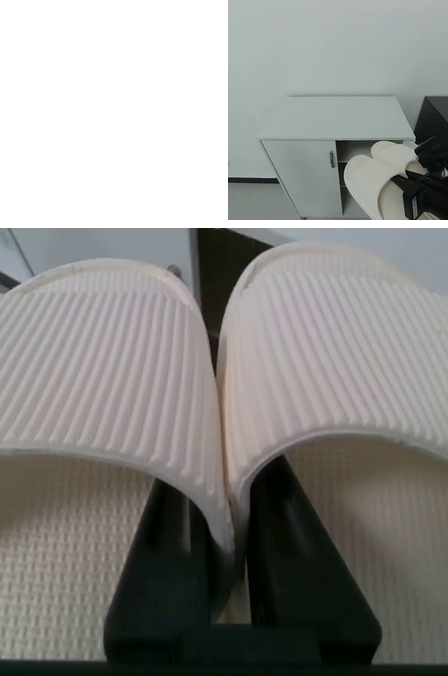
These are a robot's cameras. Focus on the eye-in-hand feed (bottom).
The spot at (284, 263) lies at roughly 16.3 centimetres from the camera.
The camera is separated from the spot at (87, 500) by 12.0 centimetres.
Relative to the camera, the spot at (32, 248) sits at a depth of 116.6 centimetres.
